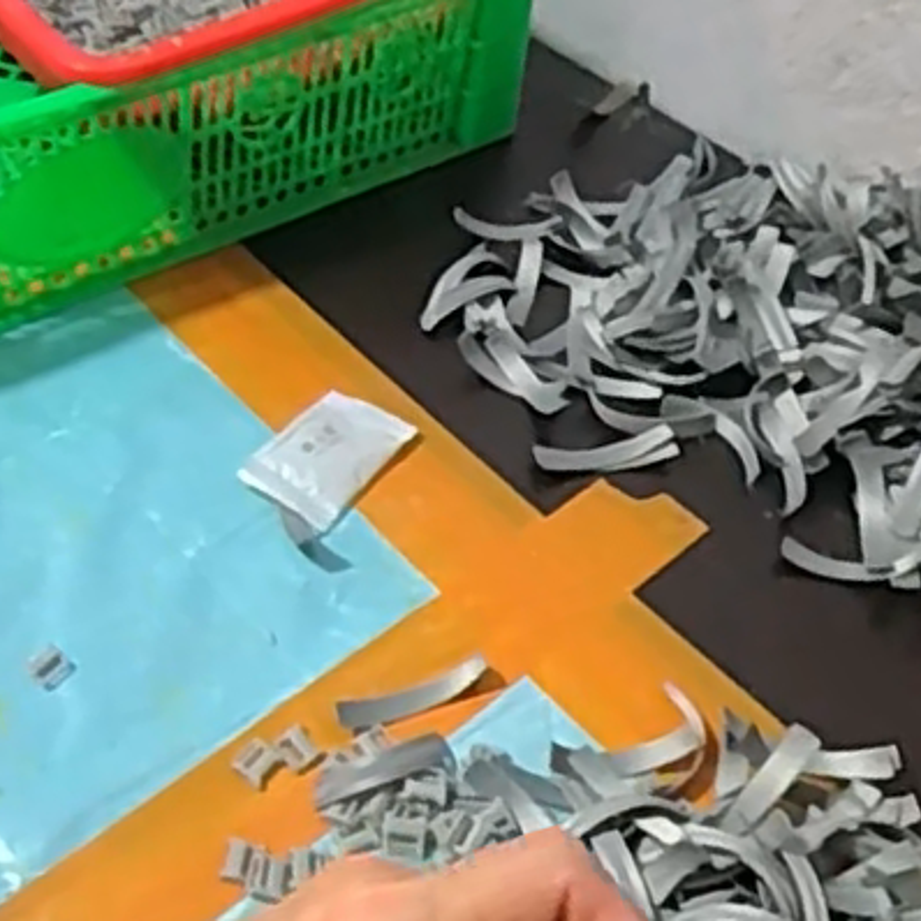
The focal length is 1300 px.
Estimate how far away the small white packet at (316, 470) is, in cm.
49.2
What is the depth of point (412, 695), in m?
0.419
